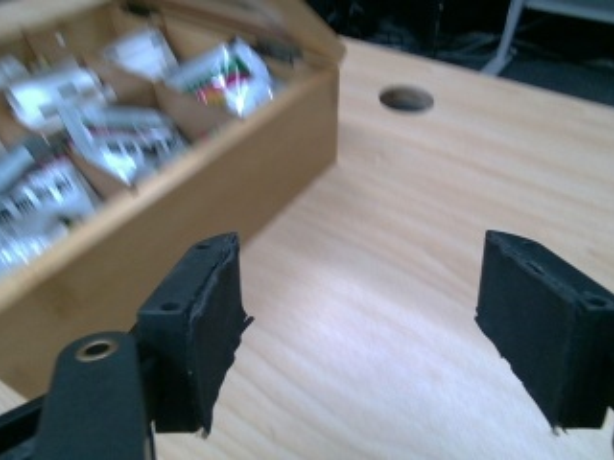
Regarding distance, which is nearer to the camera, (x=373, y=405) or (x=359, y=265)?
(x=373, y=405)

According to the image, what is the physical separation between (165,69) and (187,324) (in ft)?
0.962

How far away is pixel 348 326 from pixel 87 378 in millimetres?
172

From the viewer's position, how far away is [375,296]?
0.757 feet

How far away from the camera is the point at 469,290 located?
231mm

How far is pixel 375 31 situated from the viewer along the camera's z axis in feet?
6.635

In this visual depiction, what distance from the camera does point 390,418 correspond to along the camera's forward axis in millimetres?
186

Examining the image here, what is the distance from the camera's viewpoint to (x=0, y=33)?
0.990ft

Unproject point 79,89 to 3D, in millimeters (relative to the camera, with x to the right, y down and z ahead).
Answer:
(-143, -89, 268)

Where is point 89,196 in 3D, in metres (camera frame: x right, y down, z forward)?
(-0.102, -0.016, 0.200)

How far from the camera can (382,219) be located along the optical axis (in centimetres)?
27.1

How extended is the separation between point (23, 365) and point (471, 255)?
0.743ft

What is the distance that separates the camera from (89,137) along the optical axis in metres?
0.213

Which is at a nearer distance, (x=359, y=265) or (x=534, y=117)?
(x=359, y=265)

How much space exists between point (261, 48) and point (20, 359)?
8.72 inches

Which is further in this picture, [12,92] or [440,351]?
[12,92]

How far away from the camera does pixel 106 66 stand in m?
0.270

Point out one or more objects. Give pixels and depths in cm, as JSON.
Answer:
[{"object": "box", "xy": [158, 221], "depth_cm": 19.0}]
